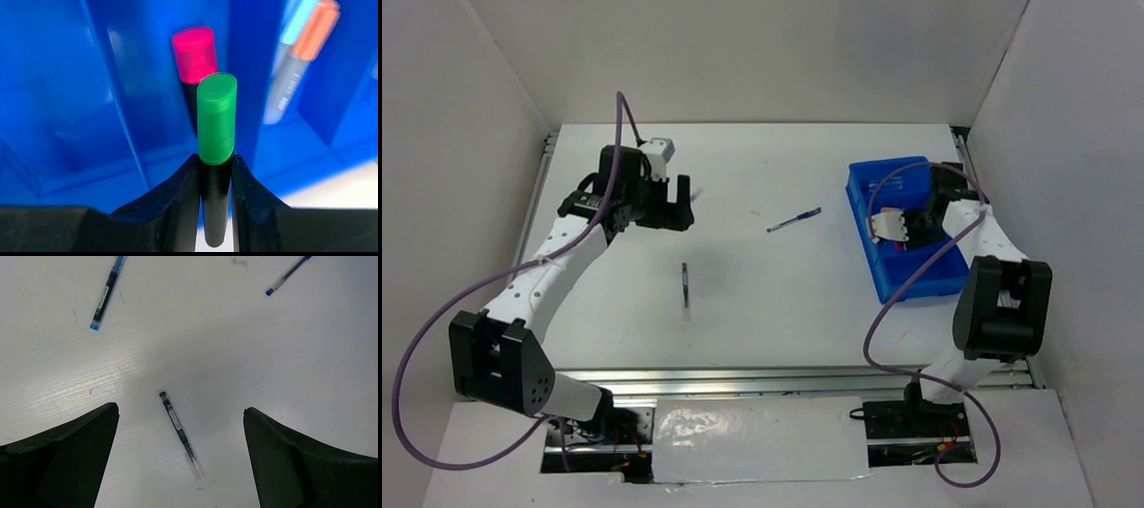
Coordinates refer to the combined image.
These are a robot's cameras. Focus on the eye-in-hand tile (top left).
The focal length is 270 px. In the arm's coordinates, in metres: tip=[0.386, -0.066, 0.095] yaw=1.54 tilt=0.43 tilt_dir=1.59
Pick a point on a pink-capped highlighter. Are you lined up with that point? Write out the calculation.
Pink-capped highlighter: pixel (193, 54)
Spot straight below the gripper: (173, 76)
Offset right in the picture ~ 0.011 m
Offset up in the picture ~ 0.025 m
Picture right, in the arm's axes = (cos(yaw), sin(yaw)) = (cos(1.54), sin(1.54)) = (0.031, 1.000)
Picture up, in the arm's axes = (-sin(yaw), cos(yaw)) = (-1.000, 0.031)
Move = offset right * picture right + offset up * picture up = 0.011 * (0.031, 1.000) + 0.025 * (-1.000, 0.031) = (-0.025, 0.012) m
New position = tip + move = (0.386, -0.066) + (-0.025, 0.012) = (0.361, -0.054) m
Distance to move = sqrt((-0.025)**2 + 0.012**2) = 0.028 m
Lined up (within 0.02 m)? 0.028 >= 0.02, so no
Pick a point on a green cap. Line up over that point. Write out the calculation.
Green cap: pixel (217, 116)
Spot straight below the gripper: (173, 76)
Offset right in the picture ~ -0.003 m
Offset up in the picture ~ 0.048 m (measured parallel to the ground, though from here the point appears below the landing spot)
Picture right, in the arm's axes = (cos(yaw), sin(yaw)) = (cos(1.54), sin(1.54)) = (0.031, 1.000)
Picture up, in the arm's axes = (-sin(yaw), cos(yaw)) = (-1.000, 0.031)
Move = offset right * picture right + offset up * picture up = -0.003 * (0.031, 1.000) + 0.048 * (-1.000, 0.031) = (-0.048, -0.002) m
New position = tip + move = (0.386, -0.066) + (-0.048, -0.002) = (0.338, -0.068) m
Distance to move = sqrt((-0.048)**2 + (-0.002)**2) = 0.048 m
Lined up already (within 0.02 m)? 0.048 >= 0.02, so no
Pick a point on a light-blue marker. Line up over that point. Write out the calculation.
Light-blue marker: pixel (301, 4)
Spot straight below the gripper: (173, 76)
Offset right in the picture ~ 0.086 m
Offset up in the picture ~ 0.046 m
Picture right, in the arm's axes = (cos(yaw), sin(yaw)) = (cos(1.54), sin(1.54)) = (0.031, 1.000)
Picture up, in the arm's axes = (-sin(yaw), cos(yaw)) = (-1.000, 0.031)
Move = offset right * picture right + offset up * picture up = 0.086 * (0.031, 1.000) + 0.046 * (-1.000, 0.031) = (-0.043, 0.087) m
New position = tip + move = (0.386, -0.066) + (-0.043, 0.087) = (0.343, 0.021) m
Distance to move = sqrt((-0.043)**2 + 0.087**2) = 0.097 m
Lined up already (within 0.02 m)? 0.097 >= 0.02, so no
